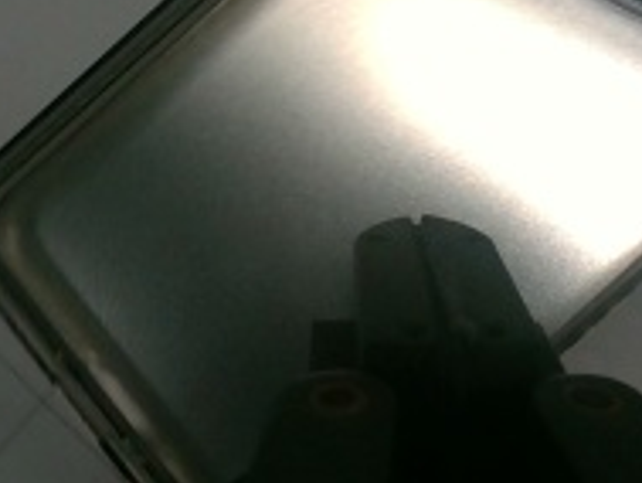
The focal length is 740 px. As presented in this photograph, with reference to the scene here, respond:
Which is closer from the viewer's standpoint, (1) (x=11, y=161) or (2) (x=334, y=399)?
(2) (x=334, y=399)

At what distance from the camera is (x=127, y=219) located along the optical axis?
0.125 metres

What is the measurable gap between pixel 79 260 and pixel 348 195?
0.046 metres

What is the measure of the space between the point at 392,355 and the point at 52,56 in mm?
89

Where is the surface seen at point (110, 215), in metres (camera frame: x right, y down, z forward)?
(-0.035, -0.004, 0.125)

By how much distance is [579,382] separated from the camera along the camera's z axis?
0.073m

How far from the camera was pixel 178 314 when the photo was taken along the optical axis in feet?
0.399

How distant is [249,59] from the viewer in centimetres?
12.4

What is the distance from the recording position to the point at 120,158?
126mm

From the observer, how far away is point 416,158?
0.387 ft

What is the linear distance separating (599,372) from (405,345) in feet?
0.161

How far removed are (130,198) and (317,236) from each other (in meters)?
0.032

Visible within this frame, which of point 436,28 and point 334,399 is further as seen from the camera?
point 436,28

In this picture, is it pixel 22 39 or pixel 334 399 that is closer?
pixel 334 399

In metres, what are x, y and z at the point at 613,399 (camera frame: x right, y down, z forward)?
(0.028, 0.015, 0.069)

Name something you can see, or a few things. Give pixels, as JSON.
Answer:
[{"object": "clear phone case", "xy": [446, 127]}]

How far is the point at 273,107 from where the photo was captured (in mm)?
123

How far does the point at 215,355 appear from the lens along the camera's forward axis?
0.392ft
